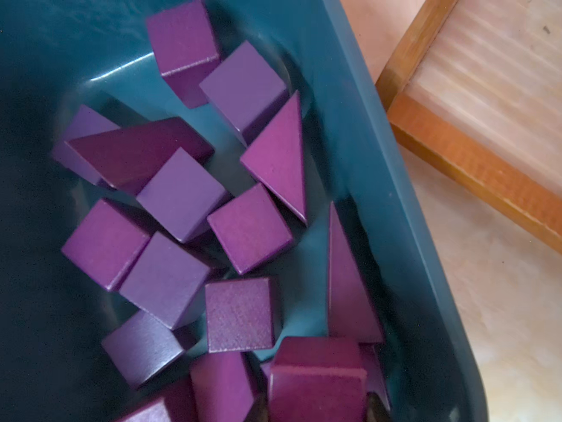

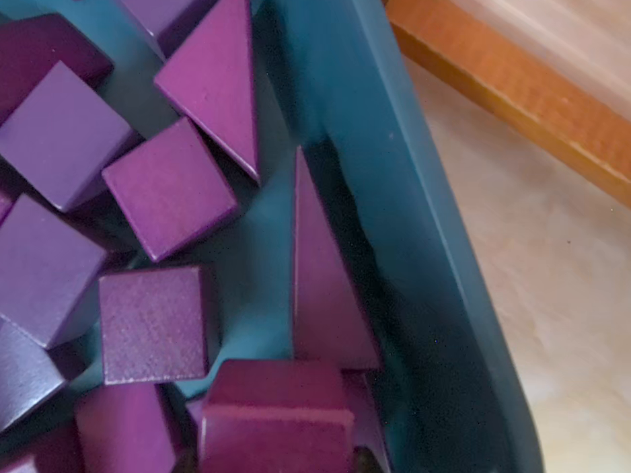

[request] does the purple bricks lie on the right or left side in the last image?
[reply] Left.
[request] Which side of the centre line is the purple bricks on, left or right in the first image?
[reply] Left.
